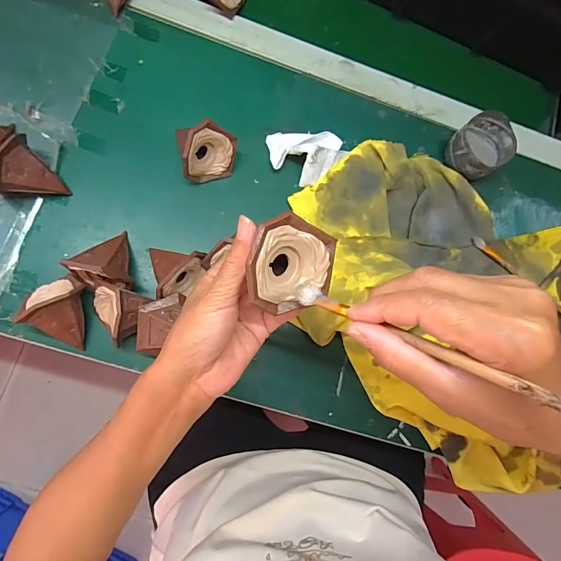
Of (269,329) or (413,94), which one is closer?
(269,329)

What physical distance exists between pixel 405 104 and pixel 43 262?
1.538ft

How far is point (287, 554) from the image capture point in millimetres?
320

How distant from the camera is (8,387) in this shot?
97.9 cm

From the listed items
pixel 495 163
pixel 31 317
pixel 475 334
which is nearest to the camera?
pixel 475 334

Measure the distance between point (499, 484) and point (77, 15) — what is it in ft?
2.311

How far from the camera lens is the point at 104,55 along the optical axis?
1.356 ft

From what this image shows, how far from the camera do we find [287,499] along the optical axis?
389 mm

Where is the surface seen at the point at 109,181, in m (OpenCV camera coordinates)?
(-0.189, -0.110, 0.397)

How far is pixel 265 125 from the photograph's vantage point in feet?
1.403

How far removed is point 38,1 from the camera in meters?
0.412

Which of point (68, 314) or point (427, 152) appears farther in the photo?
point (427, 152)

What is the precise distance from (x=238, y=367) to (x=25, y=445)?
3.437ft

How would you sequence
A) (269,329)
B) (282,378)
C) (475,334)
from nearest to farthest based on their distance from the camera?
(475,334) < (269,329) < (282,378)

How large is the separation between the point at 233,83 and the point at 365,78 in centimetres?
17.0

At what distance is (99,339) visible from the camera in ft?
1.215

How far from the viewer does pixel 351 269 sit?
36.7 cm

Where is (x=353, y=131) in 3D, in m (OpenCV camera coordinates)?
(0.090, -0.184, 0.441)

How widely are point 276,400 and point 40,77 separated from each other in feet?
1.449

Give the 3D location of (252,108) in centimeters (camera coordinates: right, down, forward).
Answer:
(-3.3, -20.6, 42.9)

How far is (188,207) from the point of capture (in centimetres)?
40.7

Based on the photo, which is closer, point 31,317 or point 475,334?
point 475,334

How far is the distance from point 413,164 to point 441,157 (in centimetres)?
4.6
